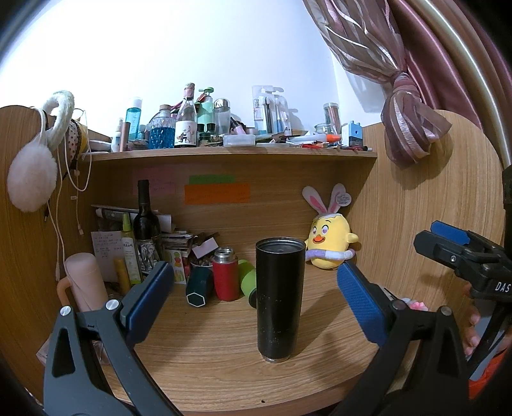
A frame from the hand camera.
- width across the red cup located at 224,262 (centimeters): 5.8
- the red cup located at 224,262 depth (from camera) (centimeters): 42.9
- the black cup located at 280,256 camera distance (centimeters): 21.6
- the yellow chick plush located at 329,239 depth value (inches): 21.9
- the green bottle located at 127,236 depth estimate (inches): 16.2
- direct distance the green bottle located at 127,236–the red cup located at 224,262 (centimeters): 25.8
